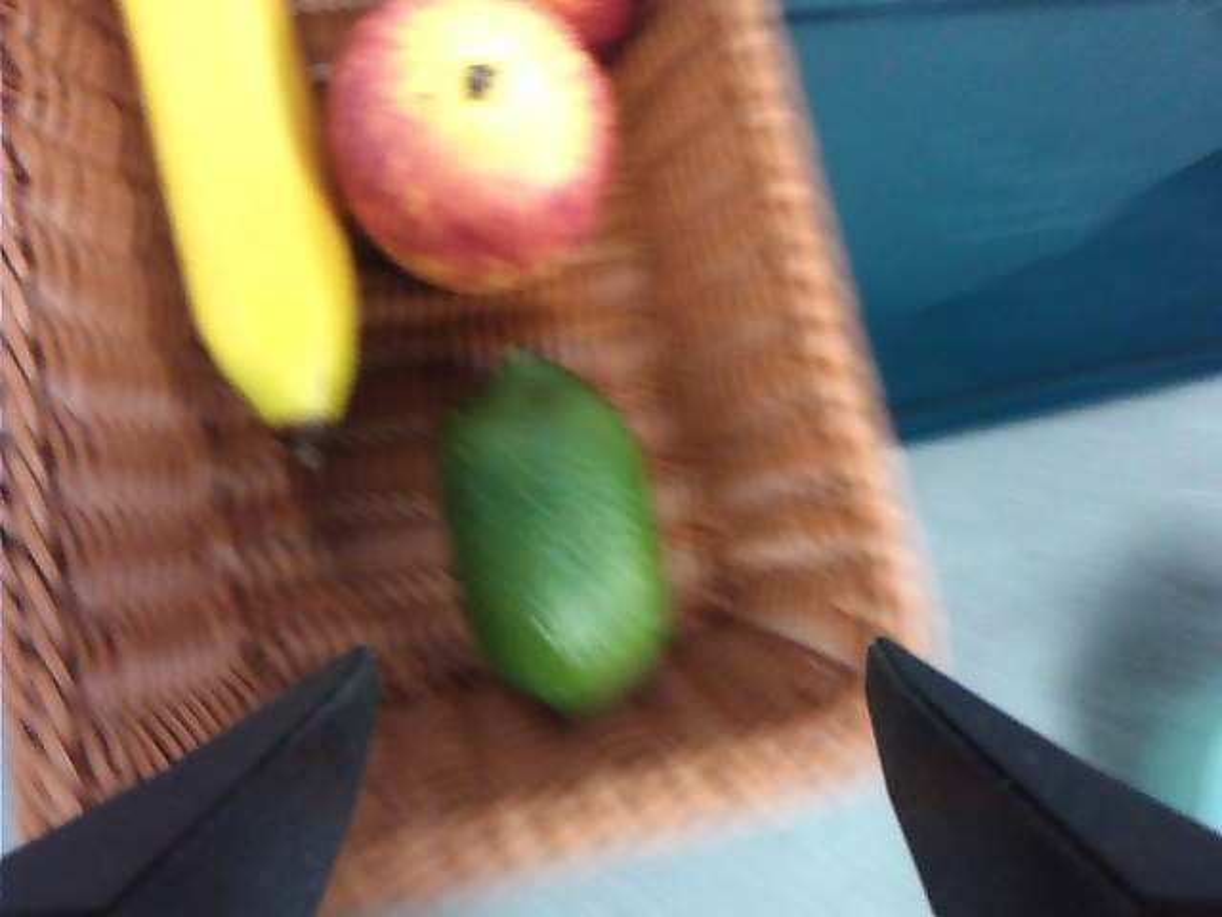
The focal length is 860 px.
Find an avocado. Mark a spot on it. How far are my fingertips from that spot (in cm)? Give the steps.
Where the fingertips would meet: at (632, 668), depth ≈ 12.3 cm
Avocado: at (556, 533), depth ≈ 19.9 cm
Forward = object depth − fingertip depth = 19.9 − 12.3 = 7.6 cm
Right of the fingertips ≈ -1.7 cm
Down from the fingertips ≈ -1.3 cm
Distance = √(forward² + right² + down²) = √(7.6² + (-1.7)² + (-1.3)²) = 7.9 cm
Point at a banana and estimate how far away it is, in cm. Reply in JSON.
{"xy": [245, 201], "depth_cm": 20.6}
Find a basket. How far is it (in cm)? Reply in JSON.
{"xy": [764, 480], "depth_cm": 23.9}
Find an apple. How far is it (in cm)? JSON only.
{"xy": [472, 136], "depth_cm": 19.8}
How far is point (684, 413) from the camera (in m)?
0.264
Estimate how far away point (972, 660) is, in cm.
27.6
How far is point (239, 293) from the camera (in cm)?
20.4
